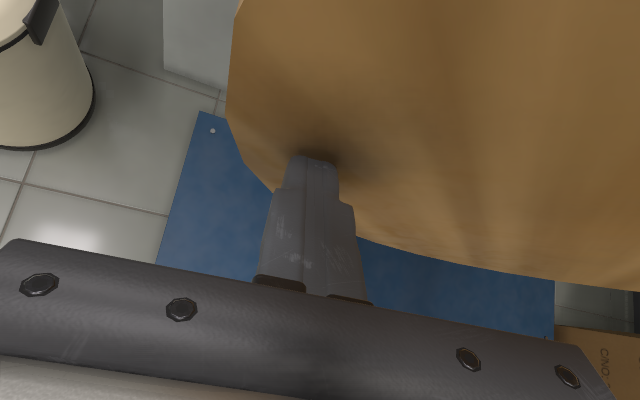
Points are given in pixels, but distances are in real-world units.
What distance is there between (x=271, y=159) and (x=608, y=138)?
116 millimetres

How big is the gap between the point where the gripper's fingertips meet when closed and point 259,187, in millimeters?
710

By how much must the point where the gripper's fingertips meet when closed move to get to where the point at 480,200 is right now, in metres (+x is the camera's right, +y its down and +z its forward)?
(0.077, 0.009, 0.008)

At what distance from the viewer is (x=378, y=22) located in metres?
0.07

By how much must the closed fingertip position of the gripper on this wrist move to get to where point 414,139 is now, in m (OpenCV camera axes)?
(0.035, -0.010, -0.038)

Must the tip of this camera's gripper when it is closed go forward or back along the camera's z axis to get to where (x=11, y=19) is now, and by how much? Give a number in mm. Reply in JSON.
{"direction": "forward", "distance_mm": 266}

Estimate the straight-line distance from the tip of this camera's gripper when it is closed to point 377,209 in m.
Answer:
0.07

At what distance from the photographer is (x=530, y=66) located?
0.07 meters

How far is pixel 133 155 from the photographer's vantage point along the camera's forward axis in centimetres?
78.1

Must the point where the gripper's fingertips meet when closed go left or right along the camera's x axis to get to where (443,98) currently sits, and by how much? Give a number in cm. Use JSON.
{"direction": "right", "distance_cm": 3.6}

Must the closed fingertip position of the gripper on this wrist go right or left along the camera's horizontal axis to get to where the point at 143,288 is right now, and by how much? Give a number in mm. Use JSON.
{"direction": "left", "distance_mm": 24}

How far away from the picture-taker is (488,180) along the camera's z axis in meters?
0.14

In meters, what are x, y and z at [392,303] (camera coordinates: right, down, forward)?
(0.189, 0.270, 0.938)

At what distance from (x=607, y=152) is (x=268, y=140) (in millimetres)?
107

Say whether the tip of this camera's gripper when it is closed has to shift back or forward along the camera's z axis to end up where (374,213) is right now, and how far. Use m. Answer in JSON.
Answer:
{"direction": "forward", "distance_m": 0.068}

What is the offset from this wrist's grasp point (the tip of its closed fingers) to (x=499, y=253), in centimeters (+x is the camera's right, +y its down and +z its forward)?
(14.1, 4.9, 12.0)

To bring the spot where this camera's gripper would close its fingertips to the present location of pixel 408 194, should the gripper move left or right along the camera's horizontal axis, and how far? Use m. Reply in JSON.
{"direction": "right", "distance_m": 0.047}

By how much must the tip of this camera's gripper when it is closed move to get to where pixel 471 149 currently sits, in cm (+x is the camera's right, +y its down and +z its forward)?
(5.3, -0.7, -3.8)

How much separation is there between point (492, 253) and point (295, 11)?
0.855 ft

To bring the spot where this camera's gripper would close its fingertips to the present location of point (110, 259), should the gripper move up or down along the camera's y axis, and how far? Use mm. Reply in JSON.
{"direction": "down", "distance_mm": 19}
